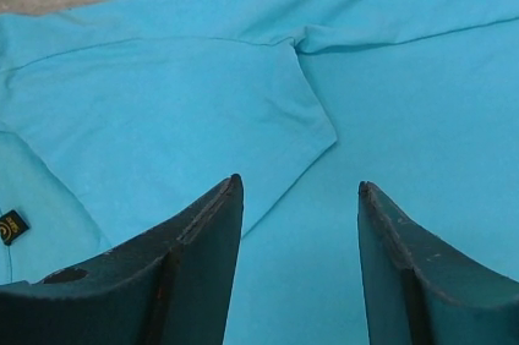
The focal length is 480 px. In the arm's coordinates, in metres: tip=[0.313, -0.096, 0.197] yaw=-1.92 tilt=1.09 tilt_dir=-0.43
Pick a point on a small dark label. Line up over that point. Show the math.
Small dark label: at (10, 224)
Where the gripper would land: (267, 214)
Error right in the picture ≈ -0.160 m
Error up in the picture ≈ -0.010 m
Picture right, in the arm's axes = (cos(yaw), sin(yaw)) = (cos(-1.92), sin(-1.92)) = (-0.342, -0.940)
Picture up, in the arm's axes = (-sin(yaw), cos(yaw)) = (0.940, -0.342)
Move = error right · picture right + error up · picture up = -0.160 · (-0.342, -0.940) + (-0.010) · (0.940, -0.342) = (0.045, 0.154) m
Goal = tip + move = (0.313, -0.096) + (0.045, 0.154) = (0.358, 0.058) m
Length of the move = √(0.045² + 0.154²) = 0.160 m
Lined up to begin with (within 0.02 m)? 0.160 ≥ 0.02, so no
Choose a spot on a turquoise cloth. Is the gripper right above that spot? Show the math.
Turquoise cloth: at (506, 71)
Where the gripper would land: (267, 214)
Error right in the picture ≈ 0.179 m
Error up in the picture ≈ 0.112 m
Picture right, in the arm's axes = (cos(yaw), sin(yaw)) = (cos(-1.92), sin(-1.92)) = (-0.342, -0.940)
Picture up, in the arm's axes = (-sin(yaw), cos(yaw)) = (0.940, -0.342)
Move = error right · picture right + error up · picture up = 0.179 · (-0.342, -0.940) + 0.112 · (0.940, -0.342) = (0.044, -0.207) m
Goal = tip + move = (0.313, -0.096) + (0.044, -0.207) = (0.357, -0.303) m
Length of the move = √(0.044² + (-0.207)²) = 0.212 m
Lined up (within 0.02 m)? 0.212 ≥ 0.02, so no
